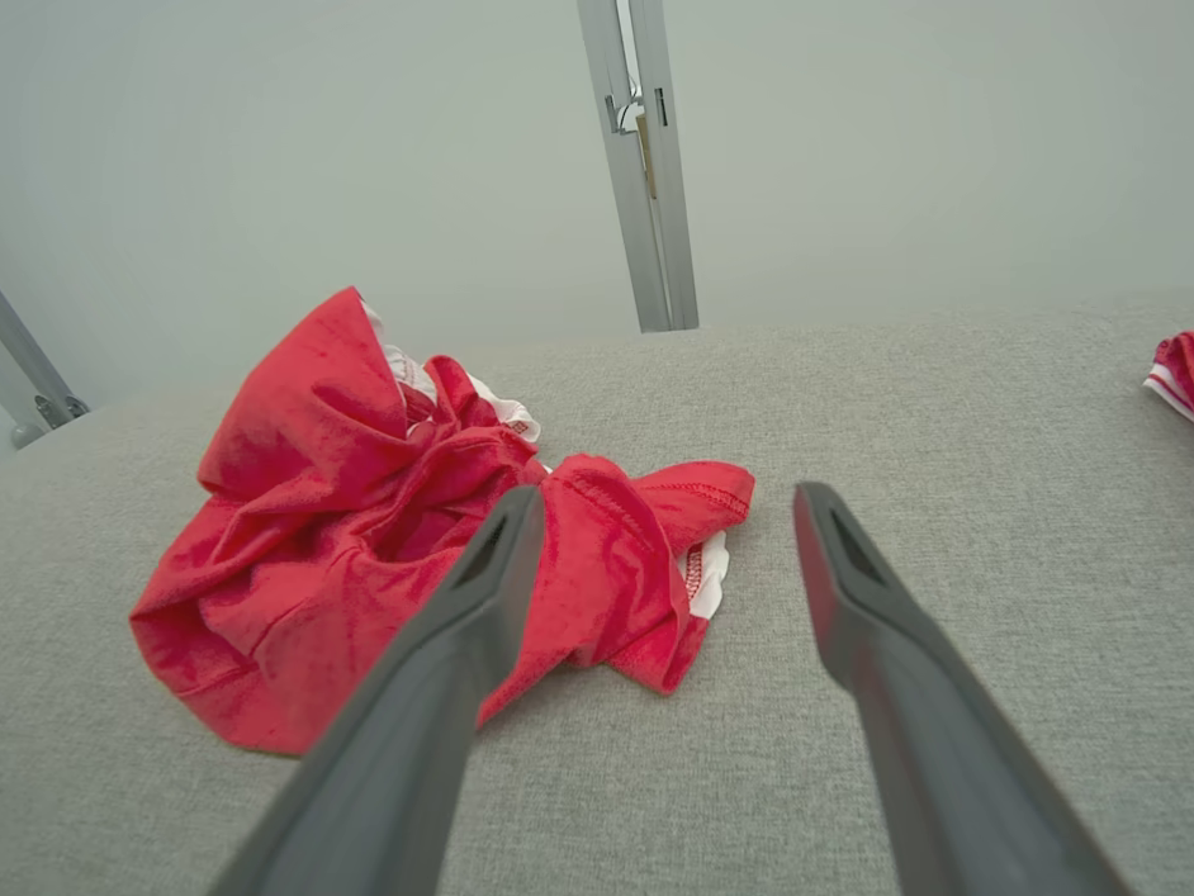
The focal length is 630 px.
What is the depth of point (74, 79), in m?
0.726
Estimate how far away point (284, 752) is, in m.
0.211
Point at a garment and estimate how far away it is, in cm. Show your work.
Pixel: (360, 467)
Endpoints: (197, 471), (670, 690)
Size in pixels = √((670 − 197)² + (690 − 471)²) = 521 px
Actual size ≈ 18.5 cm
Depth = focal length × actual size / size in pixels = 630 × 18.5 / 521 = 22.4 cm
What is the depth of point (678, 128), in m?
0.656
